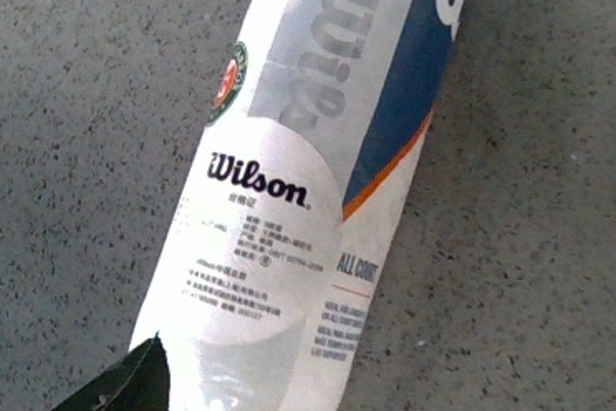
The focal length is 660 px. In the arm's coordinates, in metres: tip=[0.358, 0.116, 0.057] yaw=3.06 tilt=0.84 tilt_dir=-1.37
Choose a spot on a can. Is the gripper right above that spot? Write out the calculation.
Can: at (297, 188)
Spot straight below the gripper: (519, 385)
Error right in the image ≈ -0.058 m
Error up in the image ≈ 0.056 m
Image right, in the arm's axes = (cos(yaw), sin(yaw)) = (cos(3.06), sin(3.06)) = (-0.997, 0.082)
Image up, in the arm's axes = (-sin(yaw), cos(yaw)) = (-0.082, -0.997)
Move = error right × image right + error up × image up = -0.058 × (-0.997, 0.082) + 0.056 × (-0.082, -0.997) = (0.053, -0.061) m
New position = tip + move = (0.358, 0.116) + (0.053, -0.061) = (0.411, 0.055) m
Length of the move = √(0.053² + (-0.061)²) = 0.081 m
Lined up (within 0.02 m)? 0.081 ≥ 0.02, so no
